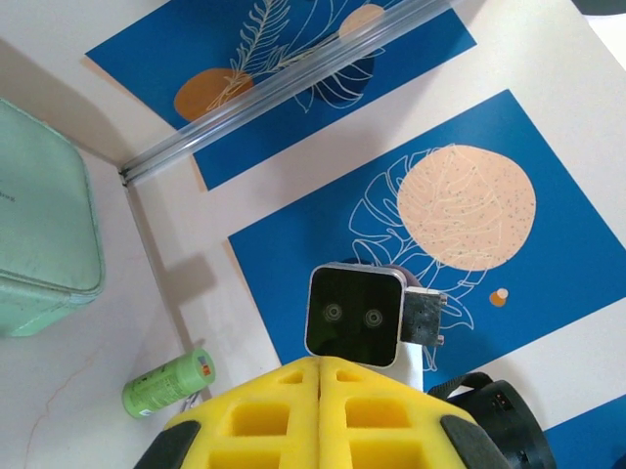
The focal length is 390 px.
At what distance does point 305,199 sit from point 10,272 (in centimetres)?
51.6

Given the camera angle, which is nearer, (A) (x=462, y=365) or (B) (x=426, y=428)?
(B) (x=426, y=428)

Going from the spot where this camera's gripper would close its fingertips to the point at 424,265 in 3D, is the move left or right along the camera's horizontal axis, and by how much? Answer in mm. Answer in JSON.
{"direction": "right", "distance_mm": 199}

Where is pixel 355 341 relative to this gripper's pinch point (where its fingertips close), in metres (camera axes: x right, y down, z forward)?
(0.017, 0.014, 0.080)

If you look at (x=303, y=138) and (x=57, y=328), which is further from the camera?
(x=303, y=138)

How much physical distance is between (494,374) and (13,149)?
0.736 meters

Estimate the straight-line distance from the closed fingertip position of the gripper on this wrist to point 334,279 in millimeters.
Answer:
85

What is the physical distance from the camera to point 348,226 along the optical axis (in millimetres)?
739

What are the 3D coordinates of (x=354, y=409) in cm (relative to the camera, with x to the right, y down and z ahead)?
(0.8, 3.2, 7.0)

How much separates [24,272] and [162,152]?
1.759 feet

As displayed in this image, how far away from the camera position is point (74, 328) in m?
0.466

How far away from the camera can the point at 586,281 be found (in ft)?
2.110

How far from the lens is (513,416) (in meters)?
0.211

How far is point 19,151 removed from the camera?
0.398 meters

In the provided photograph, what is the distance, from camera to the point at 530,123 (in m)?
0.714

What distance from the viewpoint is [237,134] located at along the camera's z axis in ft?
2.703

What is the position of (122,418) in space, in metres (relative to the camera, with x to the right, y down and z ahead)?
(-0.234, 0.226, 0.466)

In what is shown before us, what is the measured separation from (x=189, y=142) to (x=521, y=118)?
66.6 cm

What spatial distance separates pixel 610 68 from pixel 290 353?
79.5 centimetres

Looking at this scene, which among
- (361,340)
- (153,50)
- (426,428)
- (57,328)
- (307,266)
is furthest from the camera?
(307,266)

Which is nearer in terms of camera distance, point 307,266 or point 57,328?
point 57,328

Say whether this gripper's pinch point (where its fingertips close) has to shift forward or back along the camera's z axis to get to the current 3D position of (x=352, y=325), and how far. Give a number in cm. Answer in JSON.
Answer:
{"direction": "forward", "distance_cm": 8.1}

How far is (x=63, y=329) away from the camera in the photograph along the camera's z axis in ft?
1.477

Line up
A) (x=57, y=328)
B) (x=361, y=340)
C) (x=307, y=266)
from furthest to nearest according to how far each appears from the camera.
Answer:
(x=307, y=266) → (x=57, y=328) → (x=361, y=340)

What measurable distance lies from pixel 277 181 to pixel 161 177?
26.2cm

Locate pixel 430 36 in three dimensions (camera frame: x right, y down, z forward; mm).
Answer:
(240, -404, 781)

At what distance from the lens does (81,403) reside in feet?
1.391
